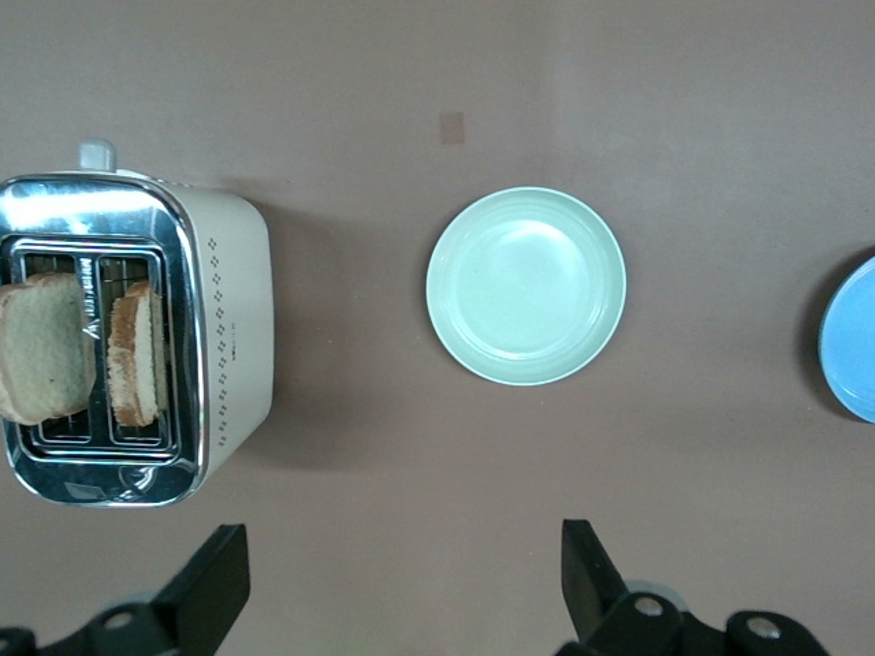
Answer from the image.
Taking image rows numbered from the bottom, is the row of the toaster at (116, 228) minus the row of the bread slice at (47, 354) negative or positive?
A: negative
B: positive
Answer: B
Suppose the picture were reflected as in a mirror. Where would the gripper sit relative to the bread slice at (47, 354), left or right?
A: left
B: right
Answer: A
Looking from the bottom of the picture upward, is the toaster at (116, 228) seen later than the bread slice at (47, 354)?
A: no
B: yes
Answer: B
